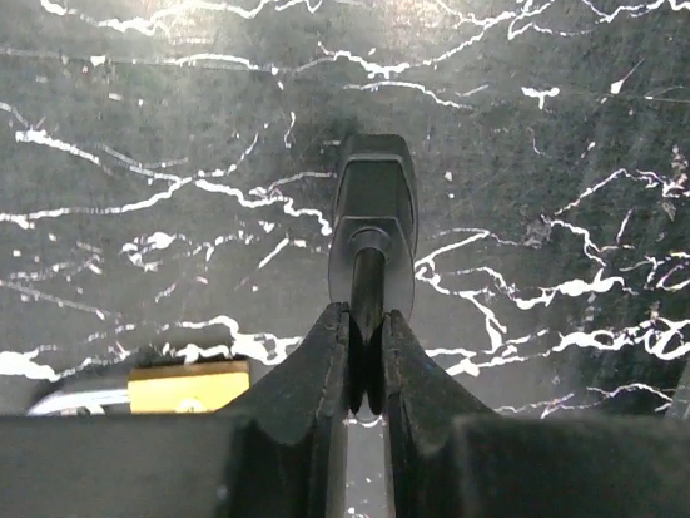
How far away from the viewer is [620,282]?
26.7cm

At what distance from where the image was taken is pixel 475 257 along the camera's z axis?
0.807 feet

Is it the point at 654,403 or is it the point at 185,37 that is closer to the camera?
the point at 185,37

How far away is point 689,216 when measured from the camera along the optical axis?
0.838ft

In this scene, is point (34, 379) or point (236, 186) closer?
point (236, 186)

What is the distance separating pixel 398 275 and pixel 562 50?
0.13 meters

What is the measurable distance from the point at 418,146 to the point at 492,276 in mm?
76

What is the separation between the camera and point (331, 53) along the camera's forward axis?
0.20m

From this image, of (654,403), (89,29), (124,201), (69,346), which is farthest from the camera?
(654,403)

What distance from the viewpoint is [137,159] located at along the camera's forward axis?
7.99 inches

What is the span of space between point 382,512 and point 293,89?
245 mm

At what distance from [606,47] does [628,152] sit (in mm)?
49

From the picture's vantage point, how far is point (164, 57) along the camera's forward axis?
188 millimetres

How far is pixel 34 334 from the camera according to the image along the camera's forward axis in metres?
0.23

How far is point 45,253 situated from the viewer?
0.21m

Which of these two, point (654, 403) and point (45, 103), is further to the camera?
point (654, 403)

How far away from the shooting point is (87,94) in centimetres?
19.0

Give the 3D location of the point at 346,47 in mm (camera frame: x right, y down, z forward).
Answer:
(1, -77, 195)

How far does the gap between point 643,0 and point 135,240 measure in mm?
221

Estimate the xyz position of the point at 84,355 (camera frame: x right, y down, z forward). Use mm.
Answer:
(-111, 41, 237)

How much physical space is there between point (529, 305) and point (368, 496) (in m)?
0.14

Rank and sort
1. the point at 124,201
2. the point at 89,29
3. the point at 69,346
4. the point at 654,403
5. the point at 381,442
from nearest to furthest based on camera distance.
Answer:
the point at 89,29
the point at 124,201
the point at 69,346
the point at 381,442
the point at 654,403

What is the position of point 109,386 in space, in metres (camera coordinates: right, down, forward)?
(-0.103, 0.056, 0.243)
